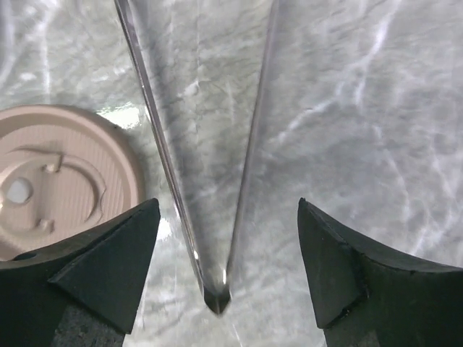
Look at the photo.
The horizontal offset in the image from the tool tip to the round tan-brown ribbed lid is ten centimetres left.
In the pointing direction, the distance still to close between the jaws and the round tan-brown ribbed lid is three centimetres.
